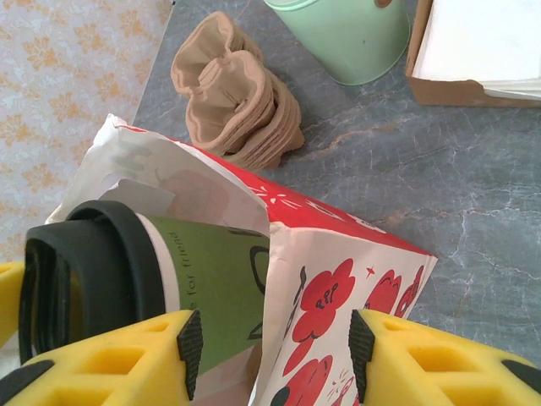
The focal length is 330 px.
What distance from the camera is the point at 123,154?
16.5 cm

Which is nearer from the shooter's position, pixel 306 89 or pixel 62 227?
pixel 62 227

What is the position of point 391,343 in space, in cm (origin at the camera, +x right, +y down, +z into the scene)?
(2.5, 3.0, 6.9)

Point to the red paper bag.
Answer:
(338,280)

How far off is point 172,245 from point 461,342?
3.77 inches

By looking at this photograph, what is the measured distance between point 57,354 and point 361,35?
336mm

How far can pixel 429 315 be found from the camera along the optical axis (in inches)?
11.57

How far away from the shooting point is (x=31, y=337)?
0.132 m

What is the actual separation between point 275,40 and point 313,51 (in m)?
0.149

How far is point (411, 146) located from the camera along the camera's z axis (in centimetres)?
33.5

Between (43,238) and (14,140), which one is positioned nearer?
(43,238)

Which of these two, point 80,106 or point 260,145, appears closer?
point 260,145

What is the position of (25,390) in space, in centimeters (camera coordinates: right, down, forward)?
(-4.2, 3.2, 5.6)

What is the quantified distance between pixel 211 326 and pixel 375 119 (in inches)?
11.97

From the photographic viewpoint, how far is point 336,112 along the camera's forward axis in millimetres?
394

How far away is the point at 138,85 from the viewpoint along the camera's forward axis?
0.727m

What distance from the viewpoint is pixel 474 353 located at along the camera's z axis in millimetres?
65

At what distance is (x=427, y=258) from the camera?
0.868 ft
